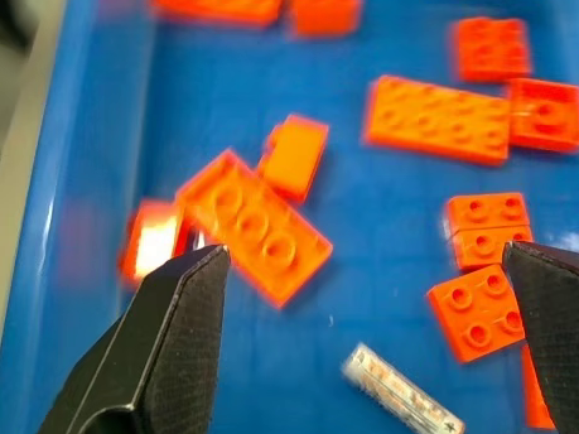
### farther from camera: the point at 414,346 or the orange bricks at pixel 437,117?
The farther one is the orange bricks at pixel 437,117.

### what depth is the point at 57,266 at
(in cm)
Estimated at 14.7 cm.

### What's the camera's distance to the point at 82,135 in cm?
It's roughly 16.9 cm from the lens.

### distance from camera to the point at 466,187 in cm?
Estimated at 21.3 cm.

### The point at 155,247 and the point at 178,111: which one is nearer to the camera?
The point at 155,247, it seems.

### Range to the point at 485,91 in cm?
Around 23.2 cm.

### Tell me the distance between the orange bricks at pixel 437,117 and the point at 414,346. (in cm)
~9.8 cm

